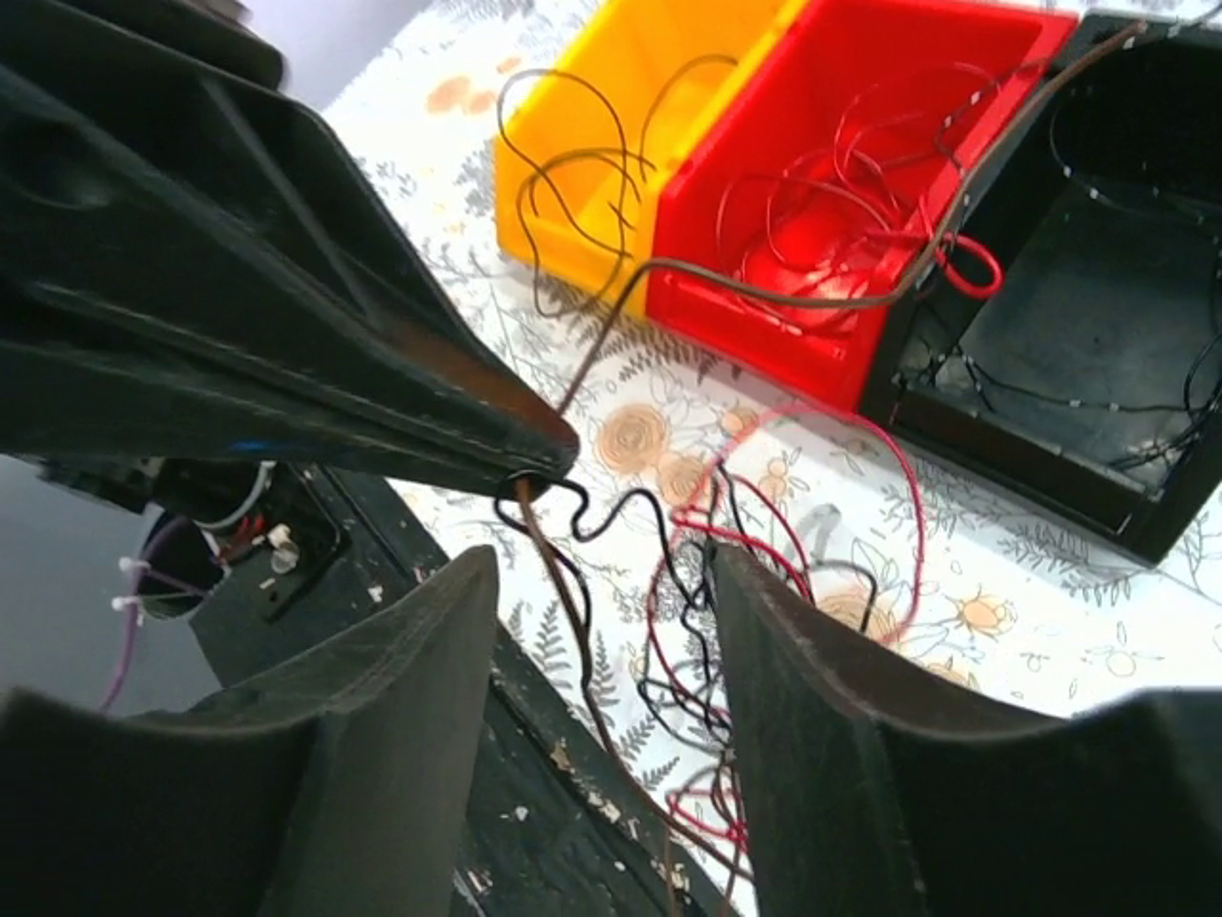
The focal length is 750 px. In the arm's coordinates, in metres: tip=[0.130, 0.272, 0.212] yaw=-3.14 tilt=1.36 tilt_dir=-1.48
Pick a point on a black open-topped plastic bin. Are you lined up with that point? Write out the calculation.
Black open-topped plastic bin: at (1072, 386)
Where the gripper would land if lowered vertically: (604, 563)
Gap right in the picture: about 0.131 m
Gap up in the picture: about 0.123 m
Picture right, in the arm's axes = (cos(yaw), sin(yaw)) = (cos(-3.14), sin(-3.14)) = (-1.000, -0.002)
Picture up, in the arm's axes = (-sin(yaw), cos(yaw)) = (0.002, -1.000)
Move = gap right * picture right + gap up * picture up = 0.131 * (-1.000, -0.002) + 0.123 * (0.002, -1.000) = (-0.131, -0.123) m
New position = tip + move = (0.130, 0.272) + (-0.131, -0.123) = (-0.001, 0.149) m
Distance to move = sqrt((-0.131)^2 + (-0.123)^2) = 0.180 m
Lined up (within 0.02 m)? 0.180 >= 0.02, so no
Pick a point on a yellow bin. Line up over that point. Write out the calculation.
Yellow bin: at (669, 62)
Where the gripper would land if lowered vertically: (604, 563)
Gap right in the picture: about -0.028 m (as if seen from straight overhead; perspective puts the point's pixel right of the landing spot)
Gap up in the picture: about 0.380 m
Picture right, in the arm's axes = (cos(yaw), sin(yaw)) = (cos(-3.14), sin(-3.14)) = (-1.000, -0.002)
Picture up, in the arm's axes = (-sin(yaw), cos(yaw)) = (0.002, -1.000)
Move = gap right * picture right + gap up * picture up = -0.028 * (-1.000, -0.002) + 0.380 * (0.002, -1.000) = (0.029, -0.380) m
New position = tip + move = (0.130, 0.272) + (0.029, -0.380) = (0.159, -0.108) m
Distance to move = sqrt(0.029^2 + (-0.380)^2) = 0.381 m
Lined up before moving (within 0.02 m)? 0.381 >= 0.02, so no
